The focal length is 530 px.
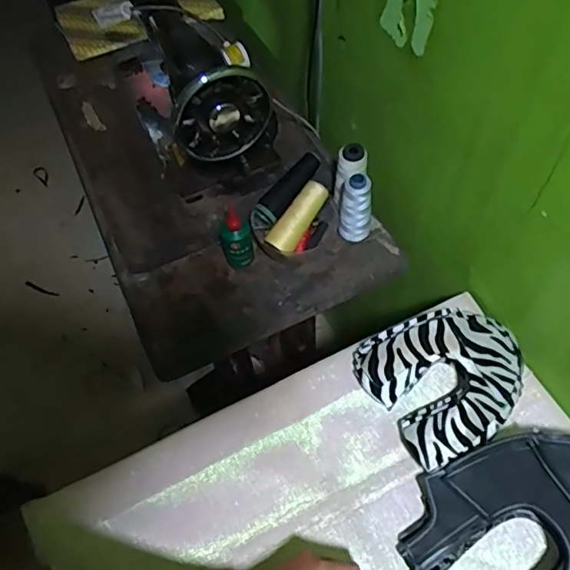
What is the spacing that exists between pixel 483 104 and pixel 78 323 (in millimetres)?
1507

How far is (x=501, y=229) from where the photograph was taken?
626 millimetres

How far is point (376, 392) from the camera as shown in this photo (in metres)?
0.619

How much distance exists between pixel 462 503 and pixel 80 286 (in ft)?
4.794

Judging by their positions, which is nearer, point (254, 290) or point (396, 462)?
point (396, 462)

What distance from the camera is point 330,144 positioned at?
37.29 inches

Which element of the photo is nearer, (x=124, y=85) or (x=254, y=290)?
(x=254, y=290)

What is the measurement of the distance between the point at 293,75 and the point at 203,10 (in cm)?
25.5

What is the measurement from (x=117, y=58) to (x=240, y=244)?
1.855 feet

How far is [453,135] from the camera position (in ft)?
2.147

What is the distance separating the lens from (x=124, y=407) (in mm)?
1941

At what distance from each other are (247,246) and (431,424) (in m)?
0.337

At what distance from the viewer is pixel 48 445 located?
200.1 cm

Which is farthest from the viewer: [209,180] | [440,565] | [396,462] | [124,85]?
[124,85]

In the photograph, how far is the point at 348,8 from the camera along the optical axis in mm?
740

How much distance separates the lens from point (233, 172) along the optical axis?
0.852 metres

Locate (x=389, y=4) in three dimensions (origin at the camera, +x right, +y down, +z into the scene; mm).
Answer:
(127, -340, 645)

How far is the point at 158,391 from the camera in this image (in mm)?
1883

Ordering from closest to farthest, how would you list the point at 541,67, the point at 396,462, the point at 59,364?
1. the point at 541,67
2. the point at 396,462
3. the point at 59,364

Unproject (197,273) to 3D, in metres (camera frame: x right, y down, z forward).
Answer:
(-0.128, -0.016, 0.784)

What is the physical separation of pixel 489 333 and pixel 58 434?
1811 millimetres

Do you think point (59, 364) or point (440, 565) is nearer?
point (440, 565)

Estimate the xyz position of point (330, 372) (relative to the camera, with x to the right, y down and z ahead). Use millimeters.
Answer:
(58, 111, 675)
